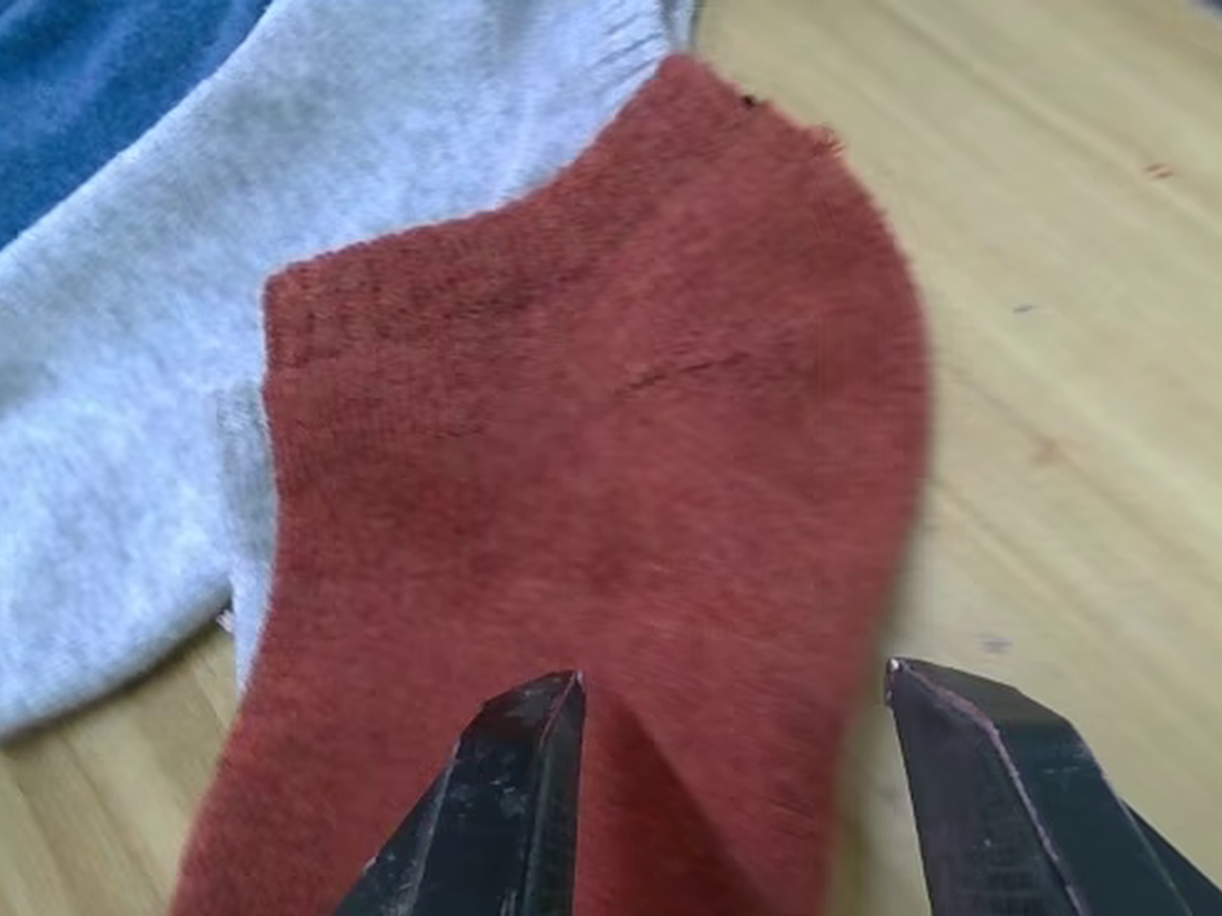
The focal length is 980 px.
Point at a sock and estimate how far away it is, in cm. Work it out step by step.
Location: (596, 424)
Edges: (275, 602), (846, 716)
Size in the image = √((846 - 275)² + (716 - 602)²) = 582 px
Real size ≈ 7.2 cm
Depth = focal length · real size / size in the image = 980 · 7.2 / 582 = 12.1 cm
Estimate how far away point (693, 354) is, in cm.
12.8
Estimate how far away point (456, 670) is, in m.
0.118
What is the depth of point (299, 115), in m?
0.160
